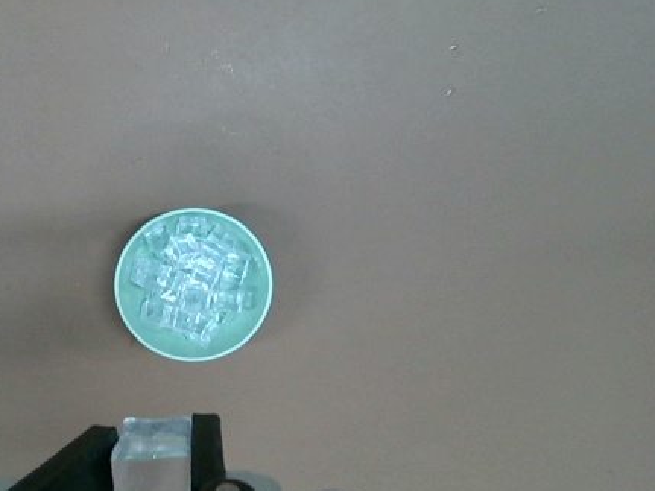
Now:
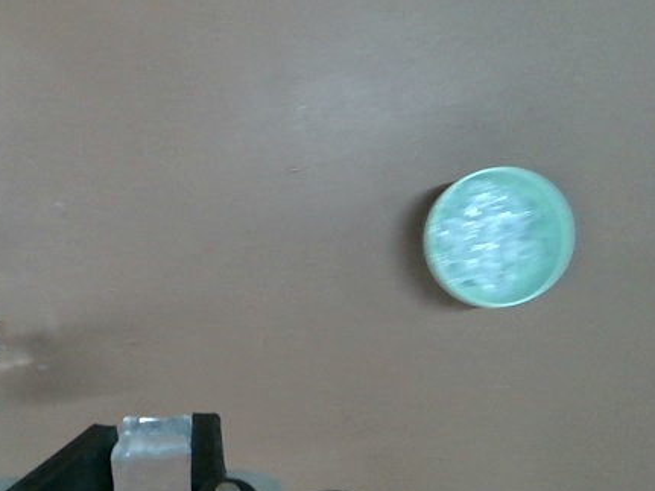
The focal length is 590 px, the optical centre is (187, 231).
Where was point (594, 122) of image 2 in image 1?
[334, 159]
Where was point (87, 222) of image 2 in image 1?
out of view
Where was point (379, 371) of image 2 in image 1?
[82, 406]
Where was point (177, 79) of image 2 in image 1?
out of view
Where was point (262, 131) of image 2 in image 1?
out of view
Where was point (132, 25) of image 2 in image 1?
out of view
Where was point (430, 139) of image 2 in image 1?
[151, 159]
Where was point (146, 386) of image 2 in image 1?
out of view
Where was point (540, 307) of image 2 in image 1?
[258, 353]
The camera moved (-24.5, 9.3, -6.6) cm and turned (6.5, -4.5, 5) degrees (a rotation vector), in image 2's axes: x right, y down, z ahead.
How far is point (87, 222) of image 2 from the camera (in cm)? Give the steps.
In image 1: out of view, so can't triangulate
Estimated depth ~ 63.4 cm
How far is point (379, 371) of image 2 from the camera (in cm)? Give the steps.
In image 1: (82, 406)
Lens distortion: small
Without the rotation = (82, 406) rotated by (-6.5, 4.5, -5) degrees = (145, 486)
Disparity in x = 145 - 379 = -234 px
Pixels from centre = 145 - 187 = -42 px
Depth = (focal length * move right - pixels from centre * move ahead) / disparity = (590 * (-24.5) - (-42) * (-6.6)) / (-234) = (-14455 - 277.2) / (-234) = -14732.2 / (-234) = 63.0 cm
